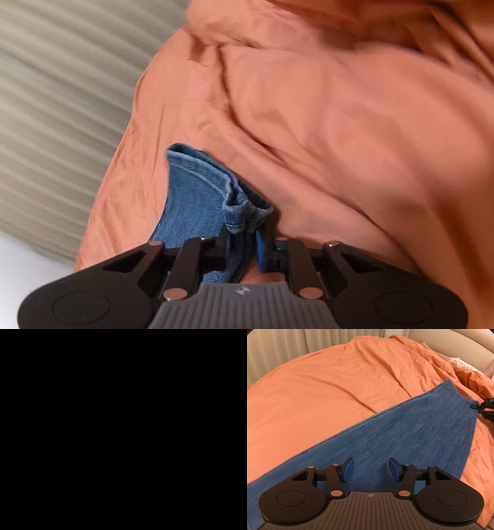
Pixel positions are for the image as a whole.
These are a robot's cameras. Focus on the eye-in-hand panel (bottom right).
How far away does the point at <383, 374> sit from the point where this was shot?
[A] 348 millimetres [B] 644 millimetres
[A] 348 millimetres

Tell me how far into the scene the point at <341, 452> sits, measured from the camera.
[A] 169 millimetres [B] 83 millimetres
[A] 169 millimetres

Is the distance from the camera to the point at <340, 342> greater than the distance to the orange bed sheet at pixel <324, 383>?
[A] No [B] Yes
[B] Yes

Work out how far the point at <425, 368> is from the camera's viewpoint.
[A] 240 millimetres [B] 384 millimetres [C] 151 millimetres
[B] 384 millimetres

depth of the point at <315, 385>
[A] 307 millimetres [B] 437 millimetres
[A] 307 millimetres

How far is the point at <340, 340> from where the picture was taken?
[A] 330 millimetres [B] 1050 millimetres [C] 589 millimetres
[B] 1050 millimetres

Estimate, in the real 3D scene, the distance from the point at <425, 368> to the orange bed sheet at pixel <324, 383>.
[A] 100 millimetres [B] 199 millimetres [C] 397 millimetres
[C] 397 millimetres

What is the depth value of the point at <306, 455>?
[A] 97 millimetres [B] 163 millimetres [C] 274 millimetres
[B] 163 millimetres

